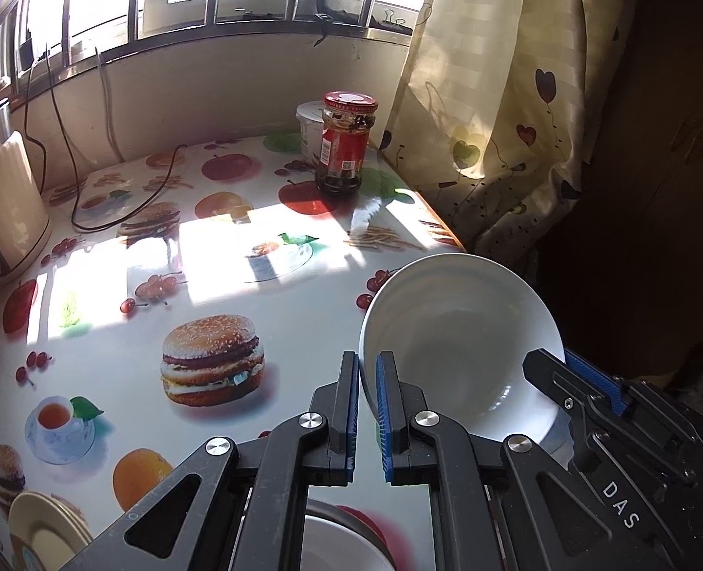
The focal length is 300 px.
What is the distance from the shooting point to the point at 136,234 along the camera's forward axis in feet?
0.979

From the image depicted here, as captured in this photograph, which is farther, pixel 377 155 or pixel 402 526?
pixel 377 155

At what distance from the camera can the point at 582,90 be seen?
27.4cm

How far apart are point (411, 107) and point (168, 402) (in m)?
0.551

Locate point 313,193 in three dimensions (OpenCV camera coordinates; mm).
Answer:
(-53, -125, 395)

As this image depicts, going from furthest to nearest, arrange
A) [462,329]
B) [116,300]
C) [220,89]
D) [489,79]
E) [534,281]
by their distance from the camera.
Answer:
[534,281], [220,89], [489,79], [116,300], [462,329]

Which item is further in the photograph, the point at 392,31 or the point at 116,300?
the point at 392,31

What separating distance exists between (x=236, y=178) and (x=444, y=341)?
37.5 centimetres

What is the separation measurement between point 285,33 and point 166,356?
51.5 centimetres

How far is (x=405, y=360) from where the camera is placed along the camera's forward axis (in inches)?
6.02

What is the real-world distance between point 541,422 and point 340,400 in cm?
10.8

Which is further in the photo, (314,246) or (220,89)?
(220,89)

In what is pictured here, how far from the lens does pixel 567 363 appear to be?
0.418 feet

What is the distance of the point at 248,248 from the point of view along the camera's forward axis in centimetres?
31.2

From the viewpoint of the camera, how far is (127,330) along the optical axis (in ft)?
0.734

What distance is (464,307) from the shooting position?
0.160 metres

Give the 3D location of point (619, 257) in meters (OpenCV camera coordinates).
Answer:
(0.719, -0.076, 0.558)

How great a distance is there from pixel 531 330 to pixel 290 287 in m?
0.216

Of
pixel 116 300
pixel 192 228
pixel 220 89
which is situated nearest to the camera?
pixel 116 300

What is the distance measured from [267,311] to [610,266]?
33.34 inches

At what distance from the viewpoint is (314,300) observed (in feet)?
0.927

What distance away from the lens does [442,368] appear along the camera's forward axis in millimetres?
157

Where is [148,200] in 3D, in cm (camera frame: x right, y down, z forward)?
(-28.8, -11.9, 33.8)
